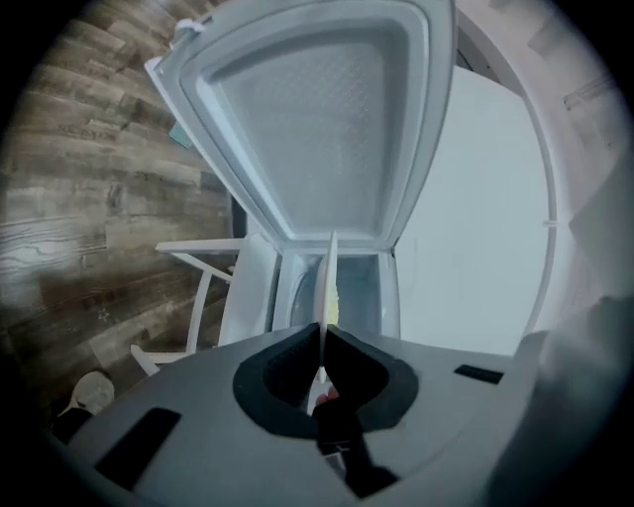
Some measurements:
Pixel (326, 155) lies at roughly 13.3 cm from the camera.
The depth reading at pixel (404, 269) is 60.1 cm.
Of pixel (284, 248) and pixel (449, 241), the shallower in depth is pixel (284, 248).
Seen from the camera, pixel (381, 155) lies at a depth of 12.3 cm.
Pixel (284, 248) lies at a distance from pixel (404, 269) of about 54.1 cm.
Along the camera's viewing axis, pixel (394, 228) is 21.8 cm out.
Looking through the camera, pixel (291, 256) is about 31.5 cm away.
